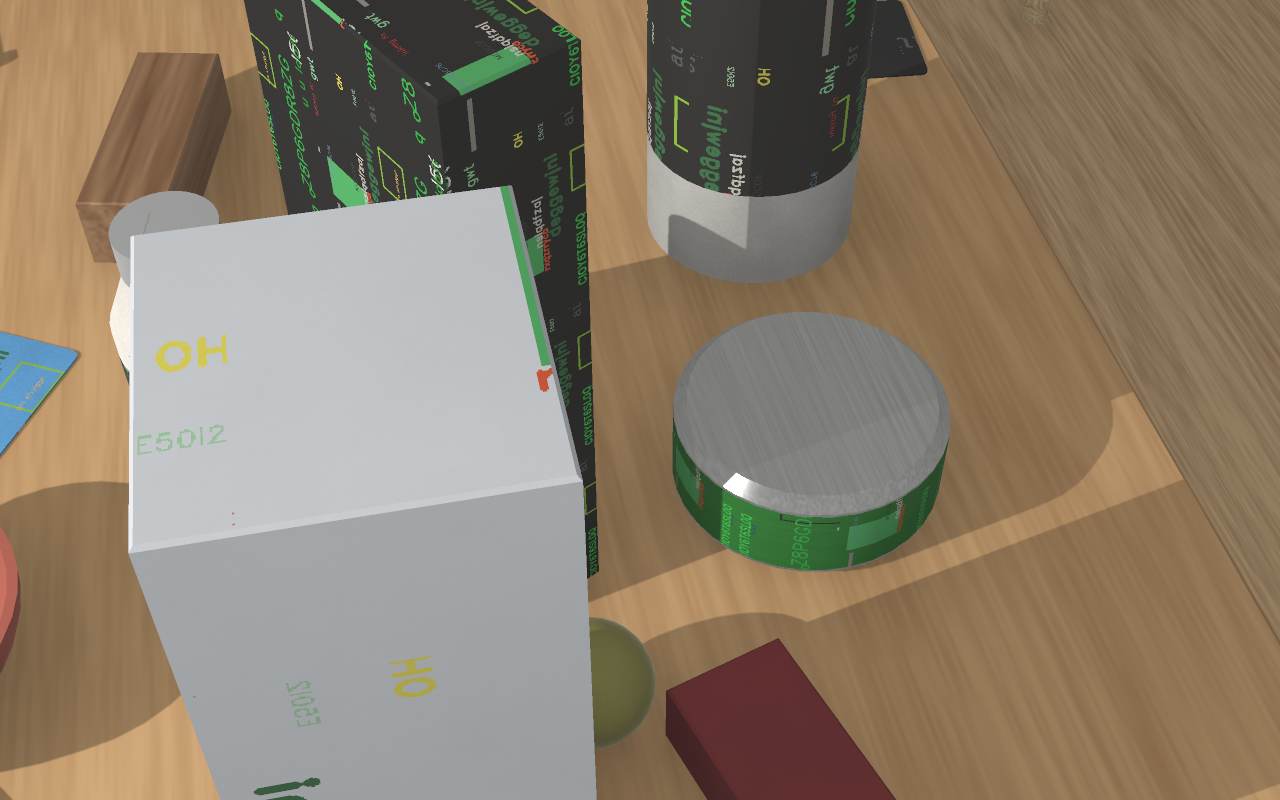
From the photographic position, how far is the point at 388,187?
387 millimetres

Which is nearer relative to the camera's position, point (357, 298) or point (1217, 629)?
point (357, 298)

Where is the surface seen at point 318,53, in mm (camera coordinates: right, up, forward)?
(-75, 81, 383)

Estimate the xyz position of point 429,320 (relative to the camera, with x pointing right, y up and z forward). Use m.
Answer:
(-0.036, 0.013, 0.279)

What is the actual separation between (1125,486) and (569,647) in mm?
290

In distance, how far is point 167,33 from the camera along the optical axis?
696 millimetres

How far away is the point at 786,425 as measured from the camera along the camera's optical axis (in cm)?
49.5

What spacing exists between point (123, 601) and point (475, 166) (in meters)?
0.210

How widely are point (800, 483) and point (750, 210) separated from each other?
124 mm

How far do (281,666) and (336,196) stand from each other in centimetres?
17.4

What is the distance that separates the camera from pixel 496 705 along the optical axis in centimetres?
29.5

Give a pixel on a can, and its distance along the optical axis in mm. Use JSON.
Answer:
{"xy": [809, 440], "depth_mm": 491}

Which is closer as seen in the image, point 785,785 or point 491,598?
point 491,598

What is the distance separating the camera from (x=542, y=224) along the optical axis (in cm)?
38.8

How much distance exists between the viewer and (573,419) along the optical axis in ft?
1.456

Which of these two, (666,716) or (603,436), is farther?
(603,436)

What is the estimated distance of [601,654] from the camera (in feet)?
1.438

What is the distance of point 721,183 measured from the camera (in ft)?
1.832
